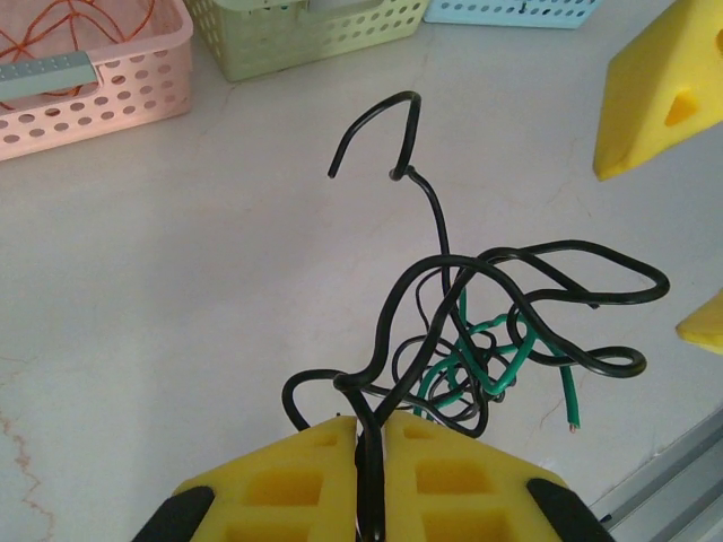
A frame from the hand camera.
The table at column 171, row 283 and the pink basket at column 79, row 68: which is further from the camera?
table
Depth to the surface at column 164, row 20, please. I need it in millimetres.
318
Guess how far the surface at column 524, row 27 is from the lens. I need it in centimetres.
47.3
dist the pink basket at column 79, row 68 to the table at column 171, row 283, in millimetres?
138
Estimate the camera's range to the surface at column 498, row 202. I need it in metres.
0.386
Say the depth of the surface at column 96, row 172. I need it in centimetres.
31.5
